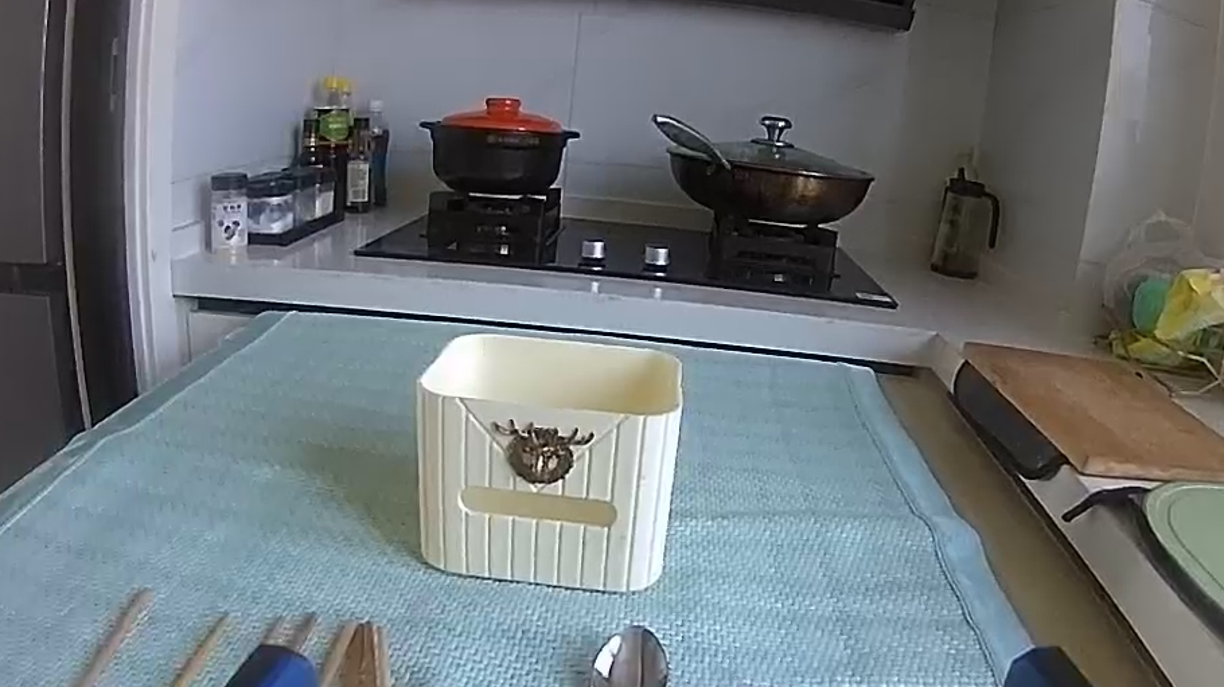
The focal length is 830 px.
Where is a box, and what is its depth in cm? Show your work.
Pixel: (546, 448)
Edges: (418, 447), (673, 475)
Size in pixels = √((673 - 418)² + (475 - 447)²) = 257 px
Physical size ≈ 15.6 cm
Distance from the camera = focal length × physical size / size in pixels = 830 × 15.6 / 257 = 50.4 cm
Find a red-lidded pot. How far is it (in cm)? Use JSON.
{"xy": [494, 151], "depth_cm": 117.0}
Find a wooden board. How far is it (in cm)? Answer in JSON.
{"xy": [1114, 424], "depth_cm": 68.2}
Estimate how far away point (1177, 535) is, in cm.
48.7
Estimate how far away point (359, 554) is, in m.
0.53
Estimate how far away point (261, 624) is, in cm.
44.0
